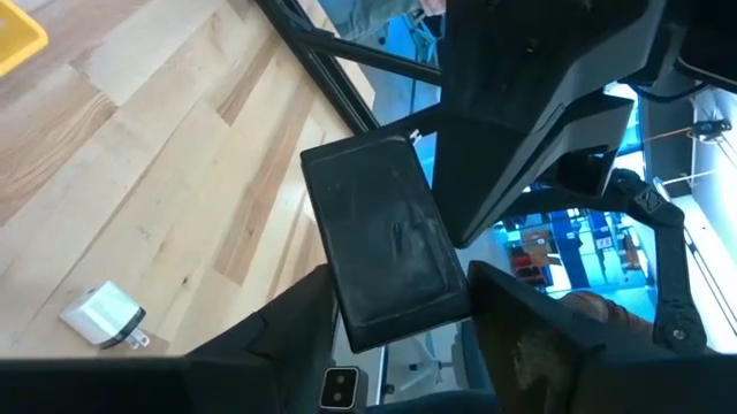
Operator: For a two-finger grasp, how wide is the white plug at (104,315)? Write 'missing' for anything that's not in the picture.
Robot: Roughly 4.5 cm
